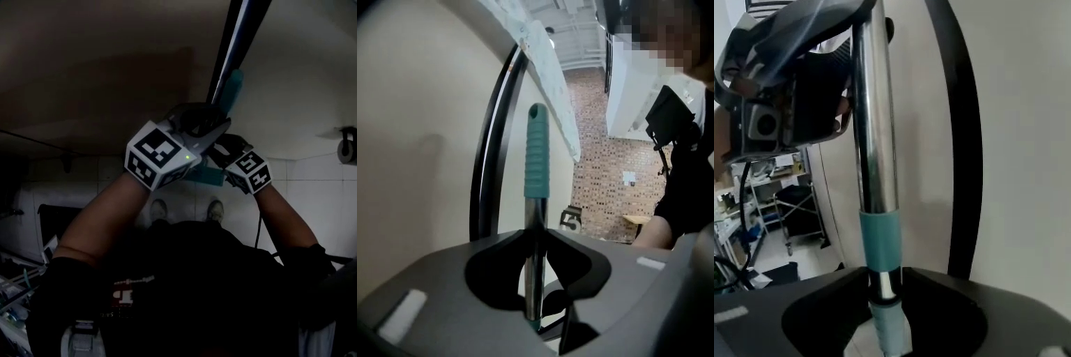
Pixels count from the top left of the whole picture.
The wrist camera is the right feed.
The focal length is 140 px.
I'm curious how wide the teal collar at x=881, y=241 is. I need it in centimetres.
2.4 cm
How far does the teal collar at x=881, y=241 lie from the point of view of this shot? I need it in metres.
0.085 m
